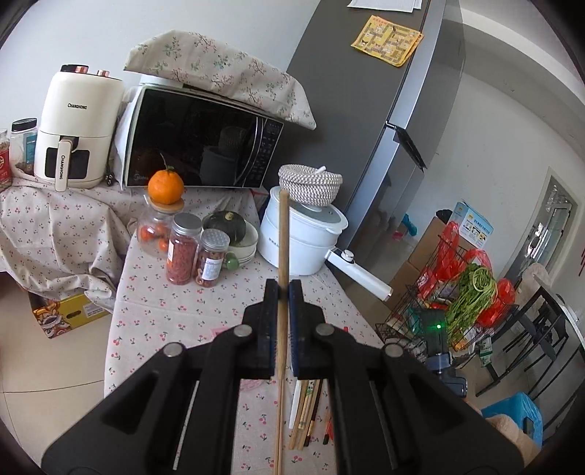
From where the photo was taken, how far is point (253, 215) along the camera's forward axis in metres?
0.841

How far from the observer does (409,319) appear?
1.878 ft

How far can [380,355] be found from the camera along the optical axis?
66 mm

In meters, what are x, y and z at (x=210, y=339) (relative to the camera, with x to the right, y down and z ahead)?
(-0.130, 0.197, 0.353)

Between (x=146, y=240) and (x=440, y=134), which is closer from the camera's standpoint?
(x=146, y=240)

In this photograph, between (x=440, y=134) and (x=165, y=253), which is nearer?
(x=165, y=253)

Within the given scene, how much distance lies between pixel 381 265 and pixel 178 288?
1635mm

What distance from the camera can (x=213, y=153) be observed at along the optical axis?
56.9 cm

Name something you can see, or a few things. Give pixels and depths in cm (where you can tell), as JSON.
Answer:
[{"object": "wire rack", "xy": [450, 292]}, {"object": "microwave", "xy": [201, 139], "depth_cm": 51.8}, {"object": "wooden chopstick", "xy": [282, 241]}]

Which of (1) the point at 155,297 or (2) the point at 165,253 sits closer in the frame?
(1) the point at 155,297

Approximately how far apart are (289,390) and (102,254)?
0.545 m

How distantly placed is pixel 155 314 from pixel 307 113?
26.27 inches

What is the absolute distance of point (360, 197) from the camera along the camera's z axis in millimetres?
712

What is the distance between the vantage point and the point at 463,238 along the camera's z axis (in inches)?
34.55

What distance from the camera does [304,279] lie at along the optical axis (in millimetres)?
626

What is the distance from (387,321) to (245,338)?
73.4 centimetres

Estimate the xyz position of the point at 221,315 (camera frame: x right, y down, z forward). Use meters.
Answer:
(-0.122, 0.170, 0.414)

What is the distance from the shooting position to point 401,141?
61.6 centimetres
